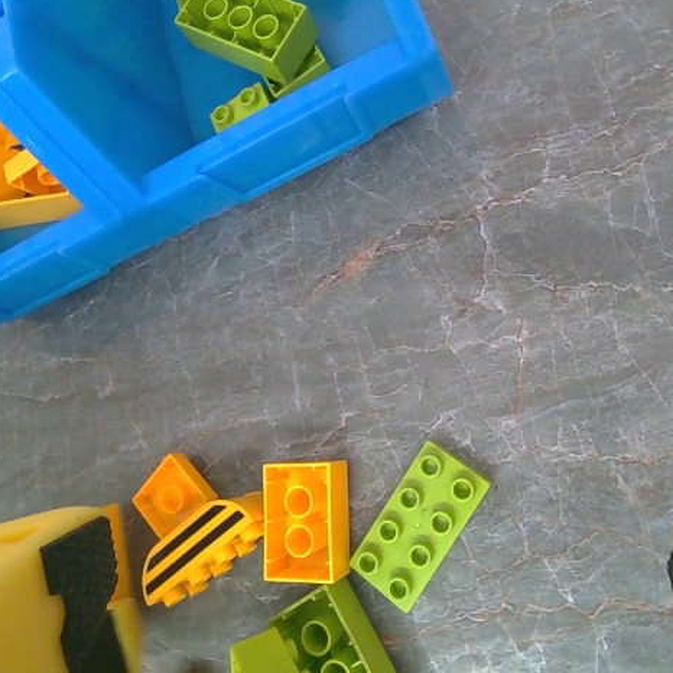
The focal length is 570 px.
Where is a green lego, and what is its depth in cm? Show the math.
Pixel: (410, 536)
Opposite edges: (377, 589), (460, 461)
Apparent span = sqrt((460 - 377)**2 + (589 - 461)**2) = 153 px
Actual span ~ 6.3 cm
Depth = focal length * actual span / apparent span = 570 * 6.3 / 153 = 23.5 cm
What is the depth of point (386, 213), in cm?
27.2
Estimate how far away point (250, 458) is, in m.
0.273
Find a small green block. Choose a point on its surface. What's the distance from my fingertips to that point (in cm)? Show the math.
Where the fingertips would meet: at (392, 534), depth ~ 9.3 cm
Small green block: at (257, 94), depth ~ 27.9 cm
Forward = object depth - fingertip depth = 27.9 - 9.3 = 18.6 cm
Right of the fingertips ~ -6.6 cm
Down from the fingertips ~ -14.8 cm
Distance = sqrt(forward**2 + right**2 + down**2) = sqrt(18.6**2 + (-6.6)**2 + (-14.8)**2) = 24.7 cm
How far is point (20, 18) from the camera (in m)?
0.216
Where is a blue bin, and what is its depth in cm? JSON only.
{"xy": [84, 67], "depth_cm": 24.1}
